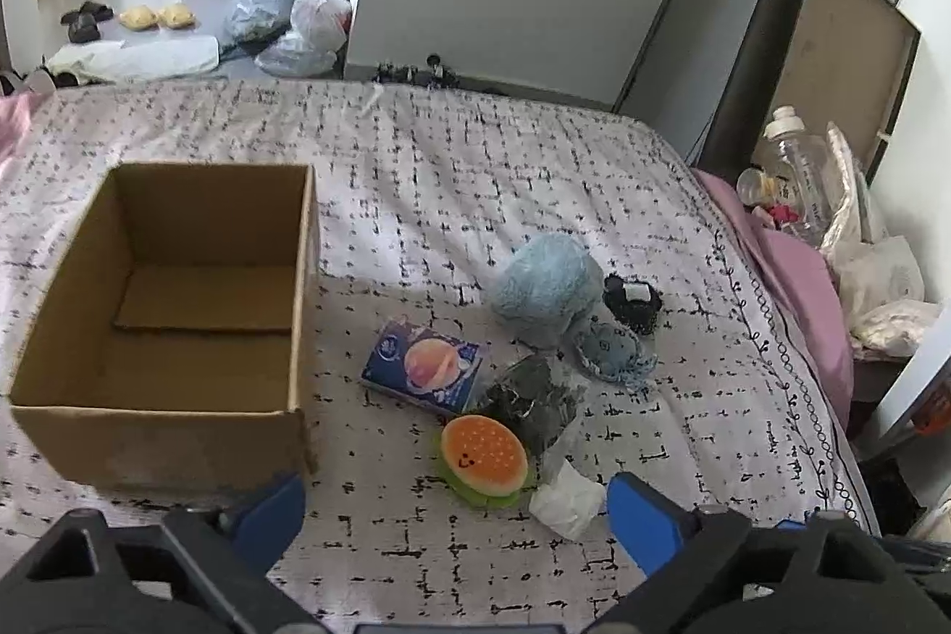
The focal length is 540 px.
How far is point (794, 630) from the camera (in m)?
0.054
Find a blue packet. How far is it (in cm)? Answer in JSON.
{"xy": [426, 367], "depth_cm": 34.5}
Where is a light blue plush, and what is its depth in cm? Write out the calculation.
Location: (545, 288)
Edge pixels: (505, 326), (588, 248)
Size in the image = √((588 − 505)² + (326 − 248)²) = 114 px
Actual size ≈ 8.5 cm
Distance from the camera = focal length × actual size / size in the image = 540 × 8.5 / 114 = 40.3 cm
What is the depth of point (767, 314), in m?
0.496
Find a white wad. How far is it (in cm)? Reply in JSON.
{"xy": [567, 501], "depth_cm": 30.9}
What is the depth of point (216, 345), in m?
0.336
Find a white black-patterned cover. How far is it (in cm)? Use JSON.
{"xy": [466, 172], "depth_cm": 53.8}
